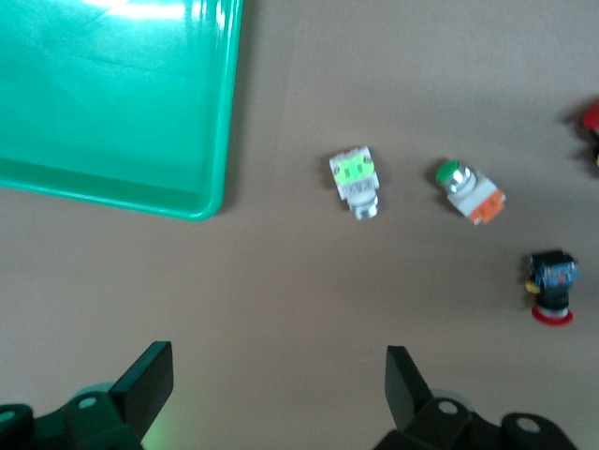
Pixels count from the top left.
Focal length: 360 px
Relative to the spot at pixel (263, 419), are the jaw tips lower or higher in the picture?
higher
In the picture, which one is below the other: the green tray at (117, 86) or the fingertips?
the fingertips
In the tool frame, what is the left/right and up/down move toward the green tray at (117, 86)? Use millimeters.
left: 155 / up: 174
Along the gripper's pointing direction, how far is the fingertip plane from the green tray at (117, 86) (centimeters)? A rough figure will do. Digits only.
17
